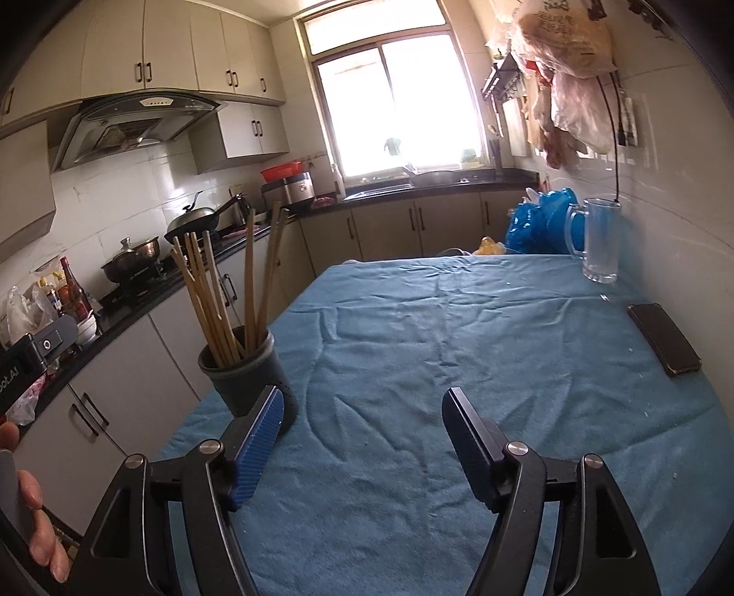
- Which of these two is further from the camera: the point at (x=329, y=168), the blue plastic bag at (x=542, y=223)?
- the point at (x=329, y=168)
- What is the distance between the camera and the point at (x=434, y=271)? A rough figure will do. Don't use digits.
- five hundred fifty-one millimetres
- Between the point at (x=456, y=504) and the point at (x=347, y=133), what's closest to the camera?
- the point at (x=456, y=504)
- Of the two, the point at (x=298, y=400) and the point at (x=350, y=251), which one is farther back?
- the point at (x=350, y=251)
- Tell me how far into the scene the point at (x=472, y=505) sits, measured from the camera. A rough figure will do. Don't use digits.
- one hundred sixty-six millimetres
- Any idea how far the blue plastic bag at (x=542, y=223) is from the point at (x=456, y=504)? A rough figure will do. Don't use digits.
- seven hundred seventy-one millimetres
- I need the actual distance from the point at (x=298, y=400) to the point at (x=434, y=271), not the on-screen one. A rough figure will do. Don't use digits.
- three hundred seventy-six millimetres
